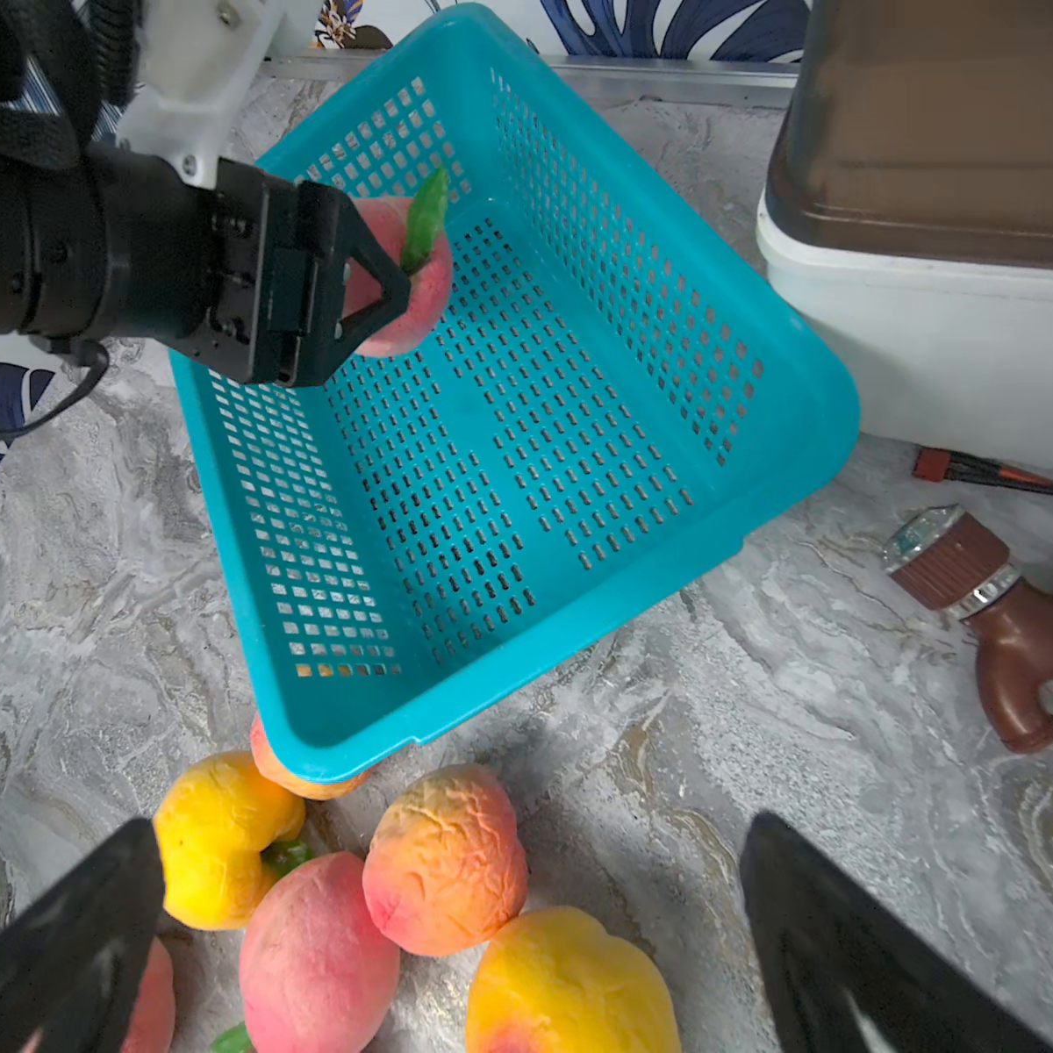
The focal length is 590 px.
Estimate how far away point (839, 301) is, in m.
0.204
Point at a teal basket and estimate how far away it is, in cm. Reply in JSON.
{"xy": [462, 506], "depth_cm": 36.3}
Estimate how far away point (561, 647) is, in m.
0.216
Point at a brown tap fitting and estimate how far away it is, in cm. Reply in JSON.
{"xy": [1042, 633], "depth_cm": 22.6}
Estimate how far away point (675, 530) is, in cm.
31.0
